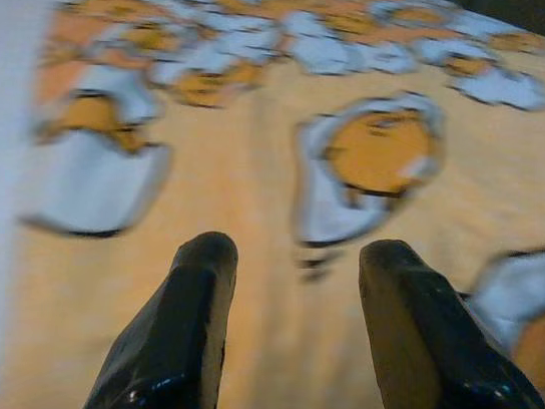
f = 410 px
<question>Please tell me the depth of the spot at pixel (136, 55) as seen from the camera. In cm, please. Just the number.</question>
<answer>53.0</answer>
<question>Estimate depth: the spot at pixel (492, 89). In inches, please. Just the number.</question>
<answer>20.1</answer>
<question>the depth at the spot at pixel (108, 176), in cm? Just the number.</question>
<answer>32.4</answer>
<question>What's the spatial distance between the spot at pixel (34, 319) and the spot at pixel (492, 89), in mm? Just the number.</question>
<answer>536</answer>
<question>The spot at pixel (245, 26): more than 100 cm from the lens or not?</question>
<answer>nope</answer>
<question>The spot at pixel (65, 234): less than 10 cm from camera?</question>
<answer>nope</answer>
